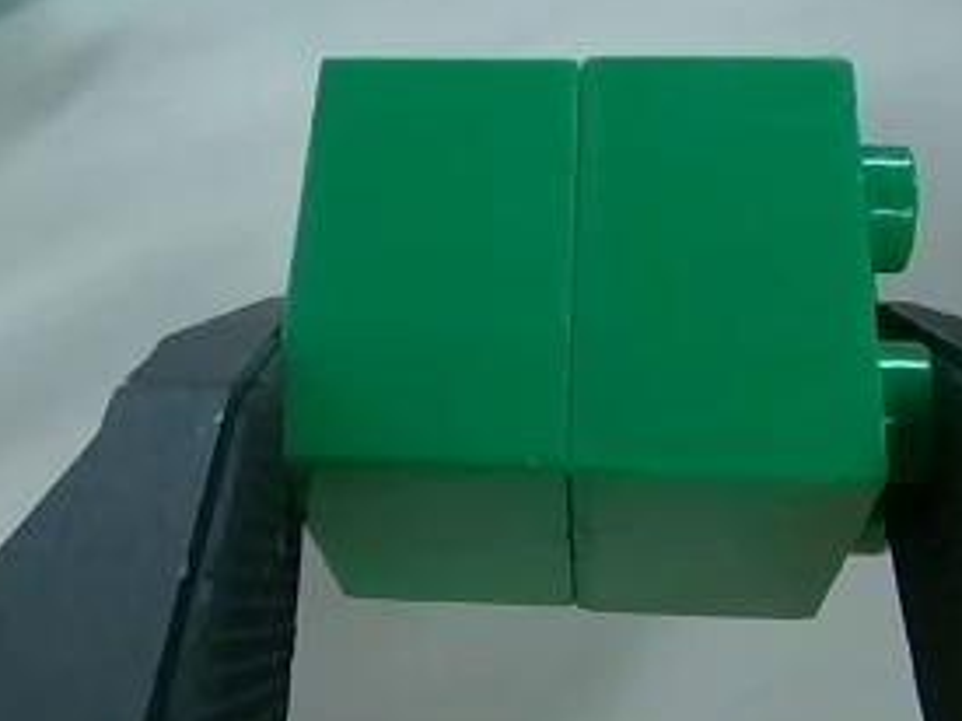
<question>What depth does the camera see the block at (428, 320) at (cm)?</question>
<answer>9.2 centimeters</answer>
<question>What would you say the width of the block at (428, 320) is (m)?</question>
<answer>0.019 meters</answer>
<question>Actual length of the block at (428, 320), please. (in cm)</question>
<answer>4.0 centimeters</answer>
